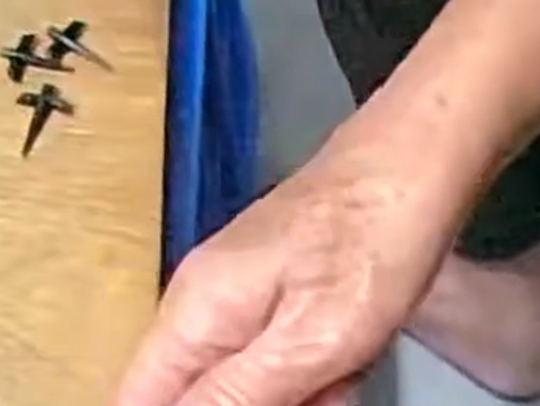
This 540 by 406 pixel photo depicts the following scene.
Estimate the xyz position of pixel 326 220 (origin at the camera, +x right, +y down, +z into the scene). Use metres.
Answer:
(0.015, 0.004, 0.290)

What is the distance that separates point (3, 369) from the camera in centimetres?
42.3

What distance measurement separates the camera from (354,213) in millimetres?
291

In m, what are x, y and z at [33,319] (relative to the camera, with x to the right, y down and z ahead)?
(-0.090, 0.044, 0.431)

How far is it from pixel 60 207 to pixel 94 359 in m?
0.068

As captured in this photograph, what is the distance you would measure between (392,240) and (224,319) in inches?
1.96

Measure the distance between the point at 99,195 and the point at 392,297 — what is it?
191mm

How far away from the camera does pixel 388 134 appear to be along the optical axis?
300 millimetres

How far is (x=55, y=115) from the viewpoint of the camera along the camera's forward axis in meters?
0.469

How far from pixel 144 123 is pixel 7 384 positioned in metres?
0.119

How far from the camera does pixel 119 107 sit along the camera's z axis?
470 millimetres

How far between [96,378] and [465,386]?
36.2 cm

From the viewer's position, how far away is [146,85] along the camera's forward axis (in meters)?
0.475

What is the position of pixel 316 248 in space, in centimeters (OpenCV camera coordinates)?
(1.2, 1.2, 28.9)

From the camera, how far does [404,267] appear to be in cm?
29.2

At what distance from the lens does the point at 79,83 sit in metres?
0.476

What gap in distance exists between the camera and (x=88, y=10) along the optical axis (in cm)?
49.3
